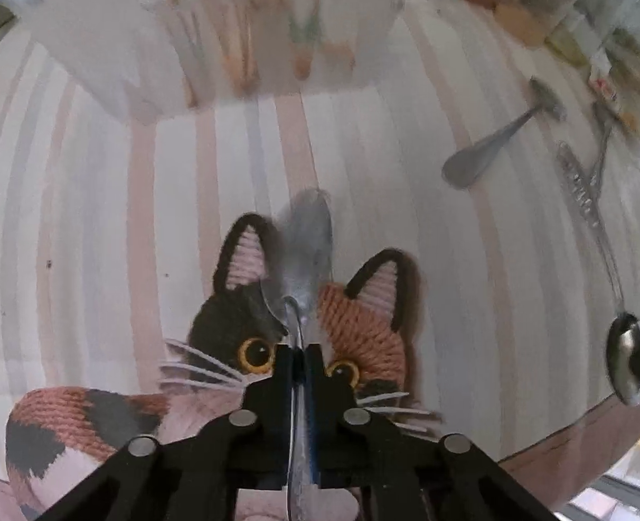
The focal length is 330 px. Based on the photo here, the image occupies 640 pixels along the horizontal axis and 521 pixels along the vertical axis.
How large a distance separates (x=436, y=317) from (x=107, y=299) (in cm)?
15.8

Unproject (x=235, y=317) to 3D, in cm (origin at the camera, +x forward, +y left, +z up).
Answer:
(13.6, 3.6, -2.5)

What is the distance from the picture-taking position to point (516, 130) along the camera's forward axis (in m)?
0.171

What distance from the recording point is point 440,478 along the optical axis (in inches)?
2.42

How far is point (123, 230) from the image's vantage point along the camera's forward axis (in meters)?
0.137

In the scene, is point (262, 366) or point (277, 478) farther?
point (262, 366)

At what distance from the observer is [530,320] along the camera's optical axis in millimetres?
150

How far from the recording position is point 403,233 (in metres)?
0.150

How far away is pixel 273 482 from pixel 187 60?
0.208 m

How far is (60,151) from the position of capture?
139 millimetres

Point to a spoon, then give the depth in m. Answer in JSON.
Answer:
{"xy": [303, 254], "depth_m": 0.144}

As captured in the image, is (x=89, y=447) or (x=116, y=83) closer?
(x=89, y=447)

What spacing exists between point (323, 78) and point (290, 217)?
0.281ft

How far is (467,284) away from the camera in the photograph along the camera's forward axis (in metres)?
0.150

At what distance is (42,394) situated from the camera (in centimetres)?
11.6

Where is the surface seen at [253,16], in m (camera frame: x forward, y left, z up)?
(0.166, 0.039, 0.162)

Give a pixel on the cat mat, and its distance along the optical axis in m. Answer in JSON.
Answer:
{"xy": [345, 322], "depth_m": 0.140}

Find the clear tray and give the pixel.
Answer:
(239,32)

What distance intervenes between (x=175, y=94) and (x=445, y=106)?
0.512 feet

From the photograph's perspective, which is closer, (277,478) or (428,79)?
(277,478)
